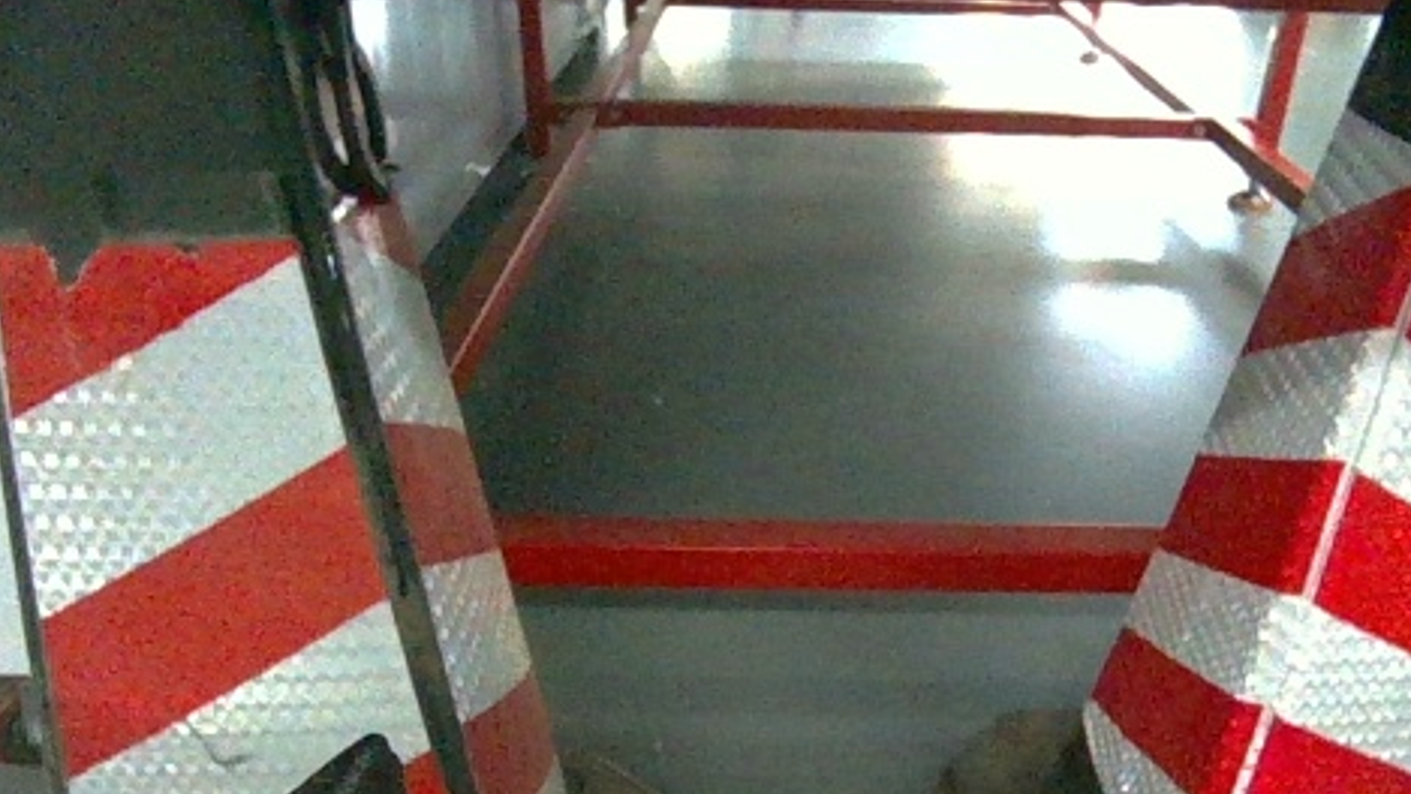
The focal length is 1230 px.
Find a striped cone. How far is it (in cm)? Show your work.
Position in the image: (227, 651)
Edges: (52, 701), (519, 629)
Apparent size = √((519 - 52)² + (701 - 629)²) = 473 px
True size ≈ 18.8 cm
Depth = focal length · true size / apparent size = 1230 · 18.8 / 473 = 48.9 cm
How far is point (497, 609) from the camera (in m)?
0.560
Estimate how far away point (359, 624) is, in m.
0.454
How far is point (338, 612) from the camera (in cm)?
45.0
